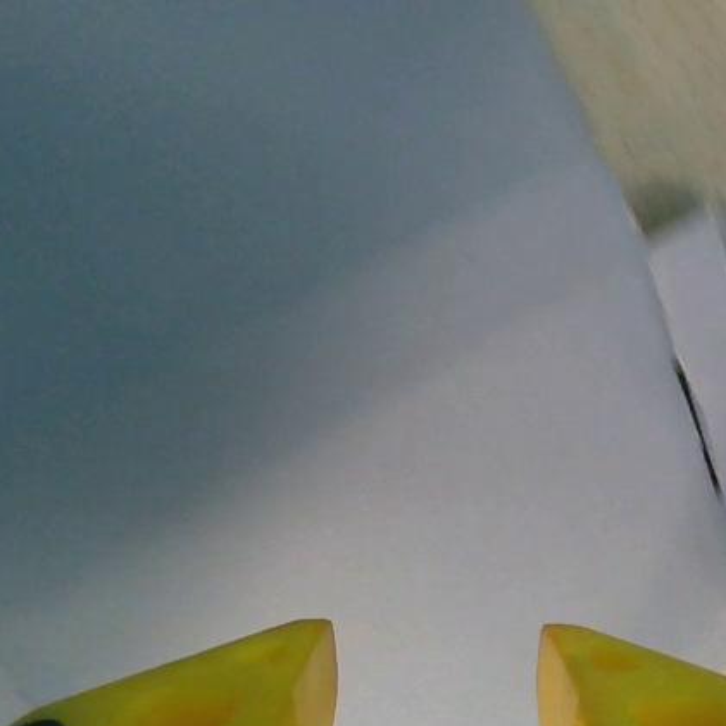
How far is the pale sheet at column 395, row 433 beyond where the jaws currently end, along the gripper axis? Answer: 4.2 inches
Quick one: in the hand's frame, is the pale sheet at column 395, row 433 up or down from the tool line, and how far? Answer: 0.9 inches down
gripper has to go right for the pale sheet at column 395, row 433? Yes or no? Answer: no
